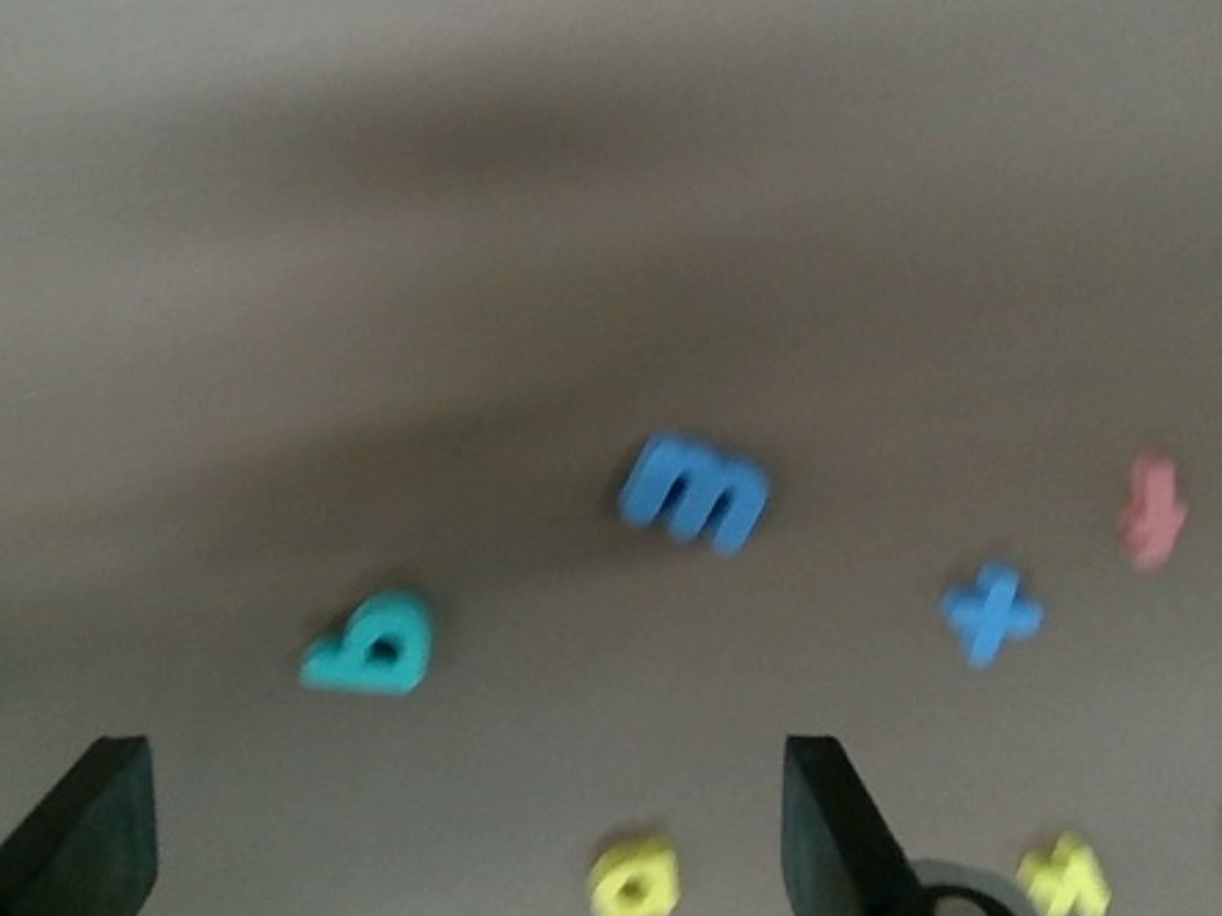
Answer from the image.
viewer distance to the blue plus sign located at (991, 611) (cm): 31.7
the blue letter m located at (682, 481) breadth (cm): 2.7
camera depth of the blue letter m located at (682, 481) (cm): 29.2
